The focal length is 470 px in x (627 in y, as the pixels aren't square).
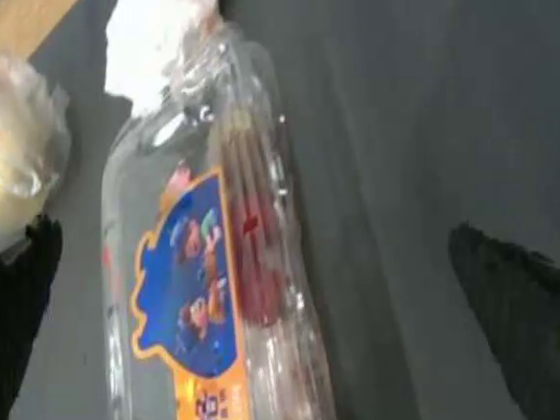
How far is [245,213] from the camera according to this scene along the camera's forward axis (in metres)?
0.19

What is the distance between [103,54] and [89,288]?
12.9 centimetres

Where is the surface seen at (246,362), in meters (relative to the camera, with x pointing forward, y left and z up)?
(0.169, 0.012, -0.042)

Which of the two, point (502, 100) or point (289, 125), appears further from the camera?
point (289, 125)

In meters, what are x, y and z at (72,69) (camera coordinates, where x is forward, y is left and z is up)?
(0.335, 0.157, 0.080)

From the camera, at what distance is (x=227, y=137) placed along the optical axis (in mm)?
204

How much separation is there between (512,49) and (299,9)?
0.323 ft

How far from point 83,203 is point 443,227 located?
216 mm

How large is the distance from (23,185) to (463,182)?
0.798 feet

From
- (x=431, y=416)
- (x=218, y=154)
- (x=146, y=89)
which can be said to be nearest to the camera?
(x=431, y=416)

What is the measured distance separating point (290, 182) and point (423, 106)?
6.0 centimetres

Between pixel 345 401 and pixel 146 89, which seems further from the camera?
pixel 146 89

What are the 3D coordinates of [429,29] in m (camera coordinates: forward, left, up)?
(0.205, -0.061, 0.056)

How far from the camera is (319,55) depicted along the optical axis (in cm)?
22.8

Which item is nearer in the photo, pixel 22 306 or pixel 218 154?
pixel 22 306

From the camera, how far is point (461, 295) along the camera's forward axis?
0.575 feet

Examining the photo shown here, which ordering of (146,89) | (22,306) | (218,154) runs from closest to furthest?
(22,306)
(218,154)
(146,89)

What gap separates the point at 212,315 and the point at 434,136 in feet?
0.34

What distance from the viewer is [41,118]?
0.28m

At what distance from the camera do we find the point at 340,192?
20.7cm

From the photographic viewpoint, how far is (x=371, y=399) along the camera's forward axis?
0.595ft

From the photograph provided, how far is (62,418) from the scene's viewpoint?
0.26 m

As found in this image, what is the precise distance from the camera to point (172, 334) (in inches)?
7.25
